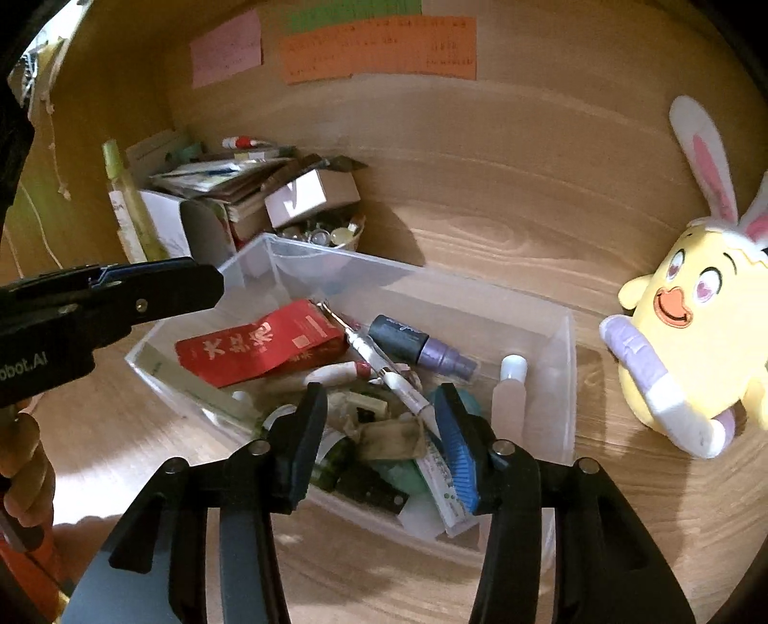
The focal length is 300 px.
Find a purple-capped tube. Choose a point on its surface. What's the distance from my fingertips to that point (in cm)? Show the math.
Where the fingertips would meet: at (381, 400), depth ≈ 12.9 cm
Purple-capped tube: at (423, 348), depth ≈ 21.8 cm
Ahead = object depth - fingertip depth = 21.8 - 12.9 = 8.9 cm
Right of the fingertips ≈ 3.2 cm
Down from the fingertips ≈ -1.5 cm
Total distance = √(ahead² + right² + down²) = √(8.9² + 3.2² + (-1.5)²) = 9.6 cm
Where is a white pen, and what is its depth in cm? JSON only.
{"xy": [384, 370], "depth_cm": 19.9}
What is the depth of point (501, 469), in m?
0.069
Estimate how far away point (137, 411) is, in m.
0.200
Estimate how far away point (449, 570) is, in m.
0.125
